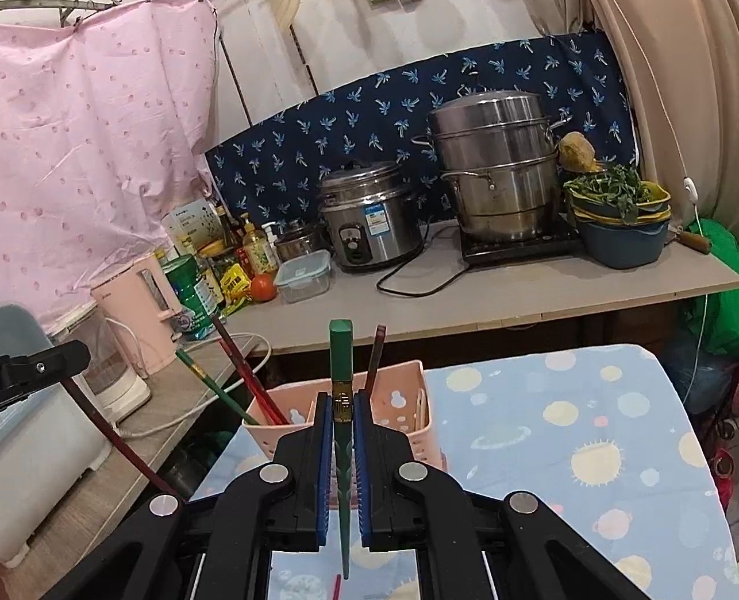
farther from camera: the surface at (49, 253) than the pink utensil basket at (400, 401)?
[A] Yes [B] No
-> A
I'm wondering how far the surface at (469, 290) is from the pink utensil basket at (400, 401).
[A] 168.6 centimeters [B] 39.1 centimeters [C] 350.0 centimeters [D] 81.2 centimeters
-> B
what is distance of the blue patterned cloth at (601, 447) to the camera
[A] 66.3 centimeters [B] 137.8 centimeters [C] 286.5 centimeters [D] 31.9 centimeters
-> D
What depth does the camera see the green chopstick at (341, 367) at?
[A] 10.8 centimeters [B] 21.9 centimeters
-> A
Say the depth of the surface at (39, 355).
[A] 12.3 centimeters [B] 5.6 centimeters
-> A
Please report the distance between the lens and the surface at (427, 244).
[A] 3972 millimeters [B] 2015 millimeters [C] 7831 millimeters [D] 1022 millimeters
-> D
